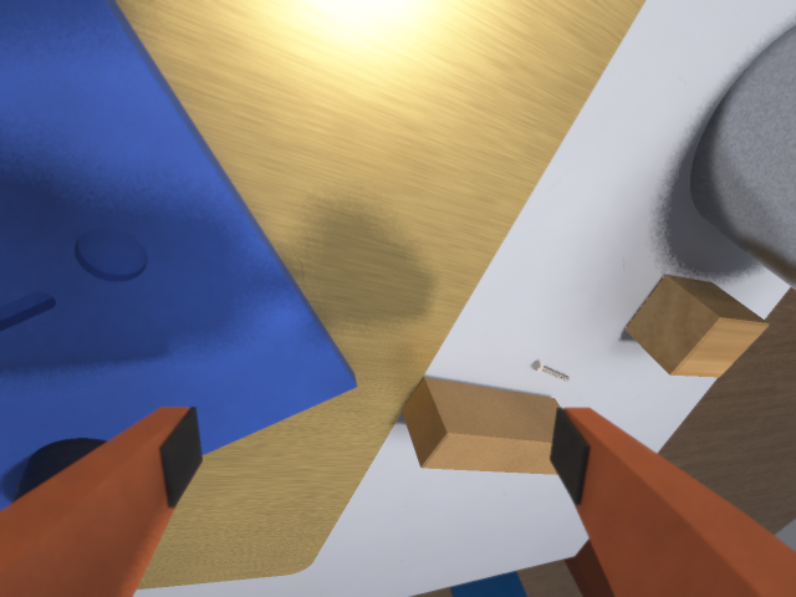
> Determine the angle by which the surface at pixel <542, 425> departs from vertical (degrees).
Approximately 0°
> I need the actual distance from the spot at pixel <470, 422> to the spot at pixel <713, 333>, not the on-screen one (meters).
Approximately 0.106 meters
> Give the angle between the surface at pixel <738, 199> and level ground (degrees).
Approximately 84°
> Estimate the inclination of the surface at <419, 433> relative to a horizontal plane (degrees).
Approximately 90°
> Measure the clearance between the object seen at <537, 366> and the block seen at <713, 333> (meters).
Approximately 0.036 meters
